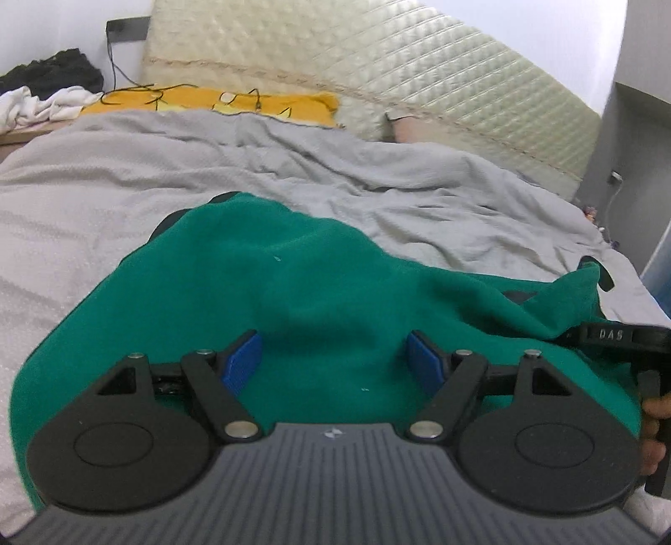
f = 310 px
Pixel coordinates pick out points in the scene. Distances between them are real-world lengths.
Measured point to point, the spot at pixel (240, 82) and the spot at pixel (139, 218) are 645 millimetres apart.
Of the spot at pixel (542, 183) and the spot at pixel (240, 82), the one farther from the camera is the spot at pixel (542, 183).
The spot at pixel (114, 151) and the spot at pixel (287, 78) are 568 millimetres apart.
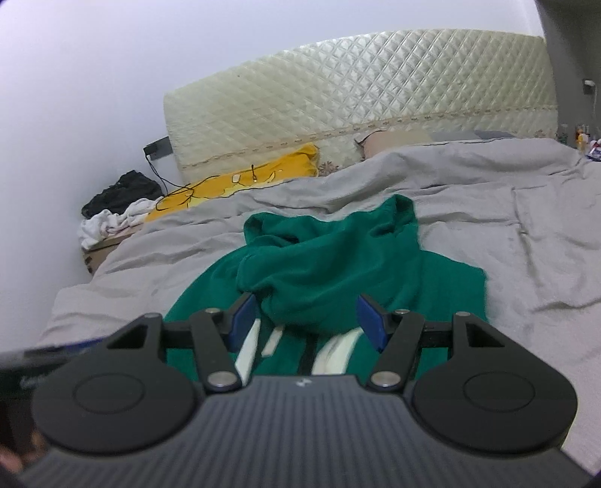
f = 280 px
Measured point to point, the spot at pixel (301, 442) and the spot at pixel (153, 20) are 1536 millimetres apart.
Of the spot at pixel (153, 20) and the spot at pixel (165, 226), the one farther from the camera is the spot at pixel (153, 20).
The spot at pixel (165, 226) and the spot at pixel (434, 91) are 1064 millimetres apart.
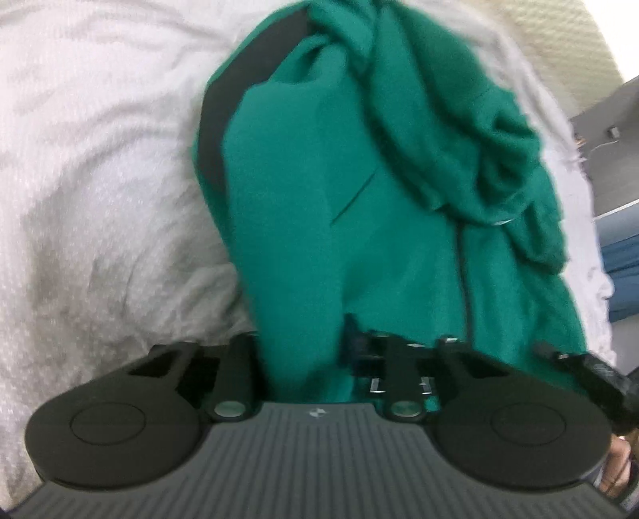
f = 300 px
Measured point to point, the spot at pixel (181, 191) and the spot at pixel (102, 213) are 56 millimetres apart.
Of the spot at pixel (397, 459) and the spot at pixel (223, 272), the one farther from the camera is the spot at pixel (223, 272).
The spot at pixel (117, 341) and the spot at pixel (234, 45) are 274 millimetres apart.
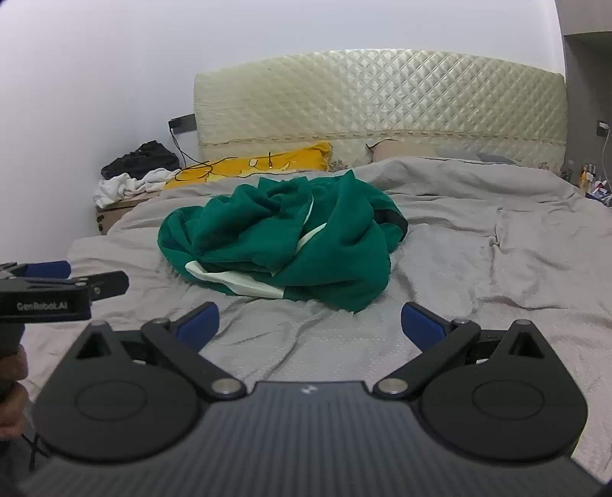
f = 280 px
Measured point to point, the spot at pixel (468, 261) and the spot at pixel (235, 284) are 404 millimetres apart.
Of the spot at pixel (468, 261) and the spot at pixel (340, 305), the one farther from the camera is the spot at pixel (468, 261).
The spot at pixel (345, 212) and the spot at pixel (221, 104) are 1025 millimetres apart.
